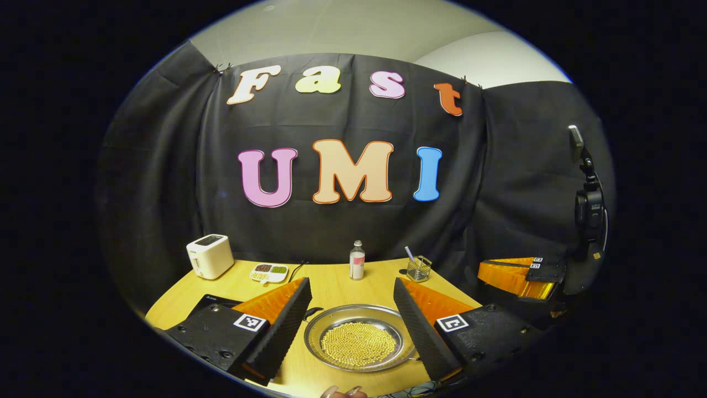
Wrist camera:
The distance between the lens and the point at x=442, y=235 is 82 cm.
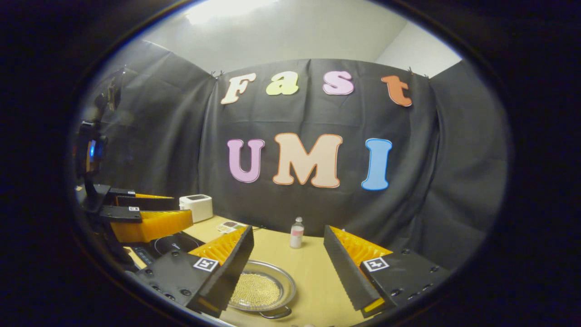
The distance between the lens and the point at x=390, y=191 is 69 cm.
